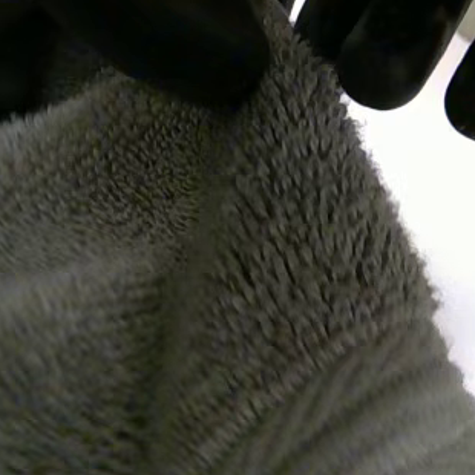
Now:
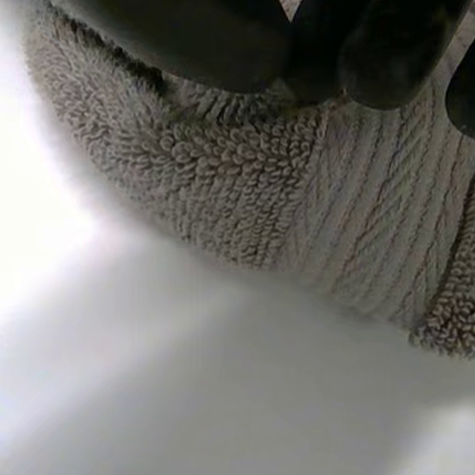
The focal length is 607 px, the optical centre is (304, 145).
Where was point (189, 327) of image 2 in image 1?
out of view
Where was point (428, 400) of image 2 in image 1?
out of view
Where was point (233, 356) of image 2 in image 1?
out of view
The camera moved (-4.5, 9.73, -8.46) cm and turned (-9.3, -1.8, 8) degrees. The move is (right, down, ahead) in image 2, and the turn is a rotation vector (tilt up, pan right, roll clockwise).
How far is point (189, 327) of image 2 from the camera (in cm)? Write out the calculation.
Match in image 1: out of view, so can't triangulate
Depth by eye ≈ 14.9 cm
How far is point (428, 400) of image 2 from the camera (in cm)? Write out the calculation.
Match in image 1: out of view, so can't triangulate
Depth by eye ≈ 15.3 cm
